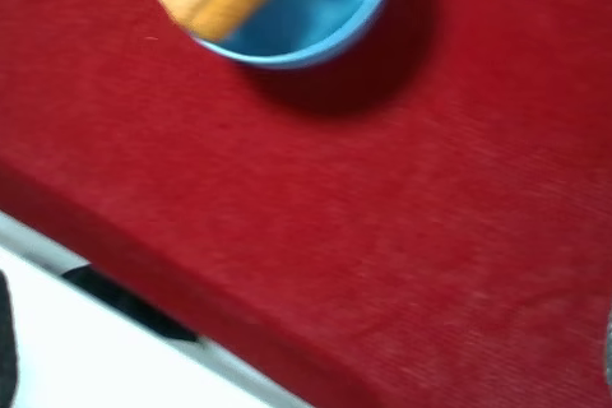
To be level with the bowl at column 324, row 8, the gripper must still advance 30 cm.
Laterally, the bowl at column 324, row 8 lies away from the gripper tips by 2 cm to the right.
